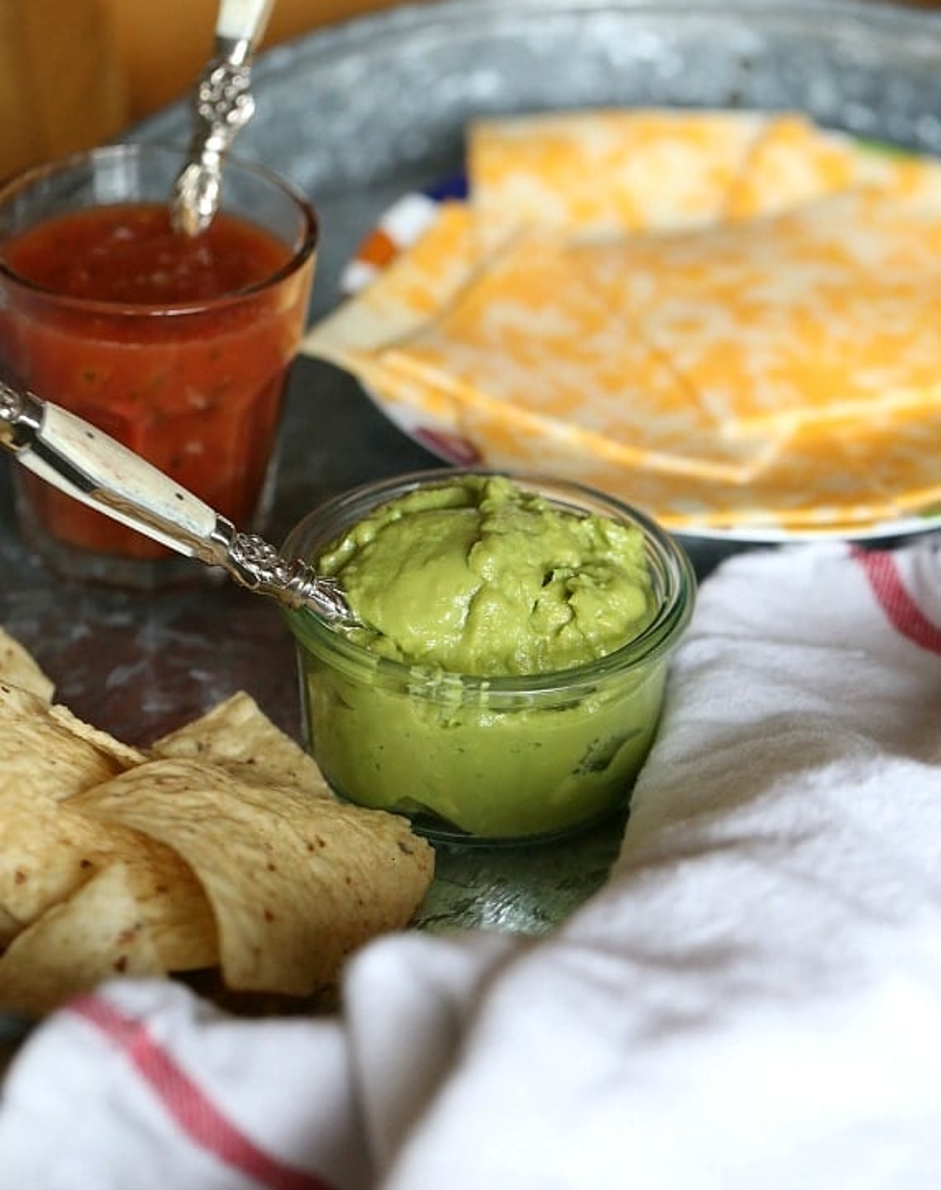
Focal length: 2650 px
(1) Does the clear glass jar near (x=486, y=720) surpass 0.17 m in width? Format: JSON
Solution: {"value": false}
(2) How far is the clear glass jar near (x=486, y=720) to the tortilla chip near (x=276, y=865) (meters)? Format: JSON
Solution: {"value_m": 0.056}
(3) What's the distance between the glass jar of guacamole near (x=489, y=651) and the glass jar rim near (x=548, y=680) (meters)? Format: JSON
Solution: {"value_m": 0.014}
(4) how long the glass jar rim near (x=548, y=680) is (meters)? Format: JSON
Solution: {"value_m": 0.085}
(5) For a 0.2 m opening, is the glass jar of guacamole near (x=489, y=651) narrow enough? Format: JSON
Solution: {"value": true}
